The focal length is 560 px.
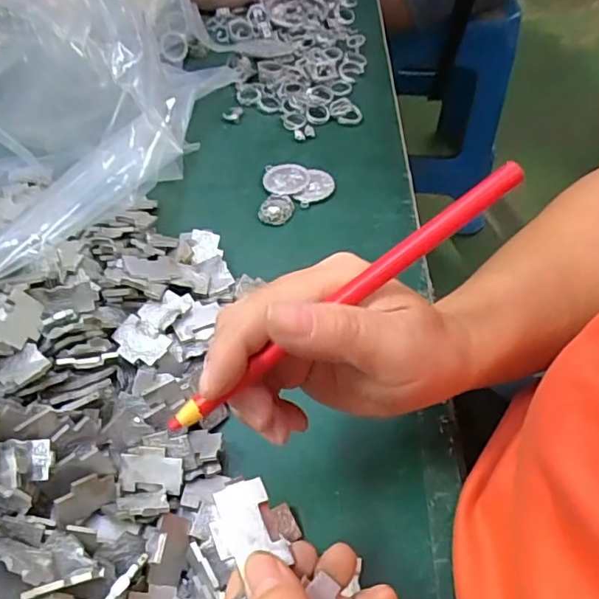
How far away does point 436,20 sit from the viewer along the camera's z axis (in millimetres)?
986

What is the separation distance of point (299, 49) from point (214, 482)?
1.422 feet

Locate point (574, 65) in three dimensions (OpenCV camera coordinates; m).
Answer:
(0.751, -0.634, 1.662)

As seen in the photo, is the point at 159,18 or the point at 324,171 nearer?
the point at 324,171

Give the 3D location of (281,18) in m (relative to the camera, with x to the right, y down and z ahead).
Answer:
(-0.019, -0.274, 0.588)

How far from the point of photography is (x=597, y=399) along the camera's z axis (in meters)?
0.213

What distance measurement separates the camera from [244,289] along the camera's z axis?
372 millimetres

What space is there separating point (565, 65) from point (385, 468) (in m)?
1.674

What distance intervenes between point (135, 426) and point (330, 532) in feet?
0.399

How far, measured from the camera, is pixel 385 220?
437 millimetres

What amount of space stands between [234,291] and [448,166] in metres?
0.972

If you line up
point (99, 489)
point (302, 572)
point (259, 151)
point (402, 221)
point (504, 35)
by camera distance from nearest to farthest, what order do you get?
point (302, 572), point (99, 489), point (402, 221), point (259, 151), point (504, 35)

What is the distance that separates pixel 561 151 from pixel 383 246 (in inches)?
50.31

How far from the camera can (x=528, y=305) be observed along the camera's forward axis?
0.904 ft

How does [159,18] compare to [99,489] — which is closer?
[99,489]

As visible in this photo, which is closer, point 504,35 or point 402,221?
point 402,221

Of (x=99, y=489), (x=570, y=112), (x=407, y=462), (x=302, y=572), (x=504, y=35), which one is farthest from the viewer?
(x=570, y=112)

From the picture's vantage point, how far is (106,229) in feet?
1.298

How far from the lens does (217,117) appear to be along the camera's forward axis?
1.722 feet

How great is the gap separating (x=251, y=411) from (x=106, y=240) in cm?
22.7

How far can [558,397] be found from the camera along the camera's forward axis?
0.234 m

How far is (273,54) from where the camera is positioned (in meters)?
0.553

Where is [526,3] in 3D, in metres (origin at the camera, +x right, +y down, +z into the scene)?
(0.630, -0.818, 1.707)
